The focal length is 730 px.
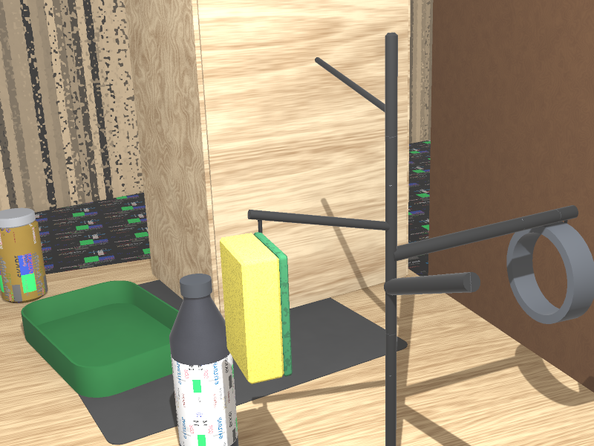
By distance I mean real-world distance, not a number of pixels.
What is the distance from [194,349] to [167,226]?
0.464 metres

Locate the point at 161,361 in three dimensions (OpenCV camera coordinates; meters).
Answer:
(-0.164, 0.168, 0.880)

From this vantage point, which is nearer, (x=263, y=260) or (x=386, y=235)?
(x=263, y=260)

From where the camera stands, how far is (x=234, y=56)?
0.928m

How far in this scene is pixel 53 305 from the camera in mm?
1047

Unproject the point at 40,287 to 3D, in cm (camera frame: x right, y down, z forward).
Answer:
(-40.2, 10.1, 113.6)

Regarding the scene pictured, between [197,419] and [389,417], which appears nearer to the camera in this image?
[389,417]

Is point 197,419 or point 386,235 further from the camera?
point 197,419

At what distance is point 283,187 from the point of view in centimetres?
101.3

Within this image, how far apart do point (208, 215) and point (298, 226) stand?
0.143 m

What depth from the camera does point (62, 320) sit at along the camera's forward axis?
1.049 m

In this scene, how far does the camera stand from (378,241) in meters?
1.126

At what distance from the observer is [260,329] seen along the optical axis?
498 mm

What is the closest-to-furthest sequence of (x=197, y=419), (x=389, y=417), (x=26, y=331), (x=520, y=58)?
(x=389, y=417), (x=197, y=419), (x=26, y=331), (x=520, y=58)

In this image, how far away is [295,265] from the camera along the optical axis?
105.5cm

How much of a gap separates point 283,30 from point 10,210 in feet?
1.703

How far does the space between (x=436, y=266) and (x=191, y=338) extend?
90.7cm

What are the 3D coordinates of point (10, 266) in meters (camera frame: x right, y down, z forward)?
(-0.437, 0.066, 1.104)

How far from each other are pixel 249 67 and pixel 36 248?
45.5 centimetres

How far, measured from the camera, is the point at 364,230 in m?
1.106

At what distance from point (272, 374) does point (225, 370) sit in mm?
196

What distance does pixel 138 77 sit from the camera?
1105mm

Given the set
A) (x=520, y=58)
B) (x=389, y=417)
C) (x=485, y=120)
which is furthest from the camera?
(x=485, y=120)
